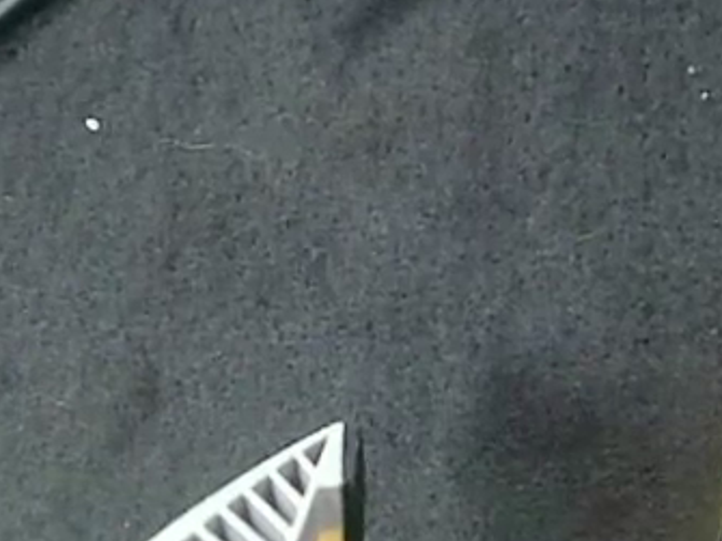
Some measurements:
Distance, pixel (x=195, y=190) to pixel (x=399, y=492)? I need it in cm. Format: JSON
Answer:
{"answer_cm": 6.0}
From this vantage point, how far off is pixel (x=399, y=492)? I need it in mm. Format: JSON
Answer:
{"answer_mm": 144}
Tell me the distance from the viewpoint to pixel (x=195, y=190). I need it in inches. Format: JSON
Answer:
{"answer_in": 6.4}
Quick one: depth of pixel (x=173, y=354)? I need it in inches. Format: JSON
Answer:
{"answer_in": 6.3}
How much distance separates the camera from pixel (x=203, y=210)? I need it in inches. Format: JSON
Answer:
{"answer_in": 6.4}
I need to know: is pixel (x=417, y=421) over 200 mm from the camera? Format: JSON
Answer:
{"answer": false}
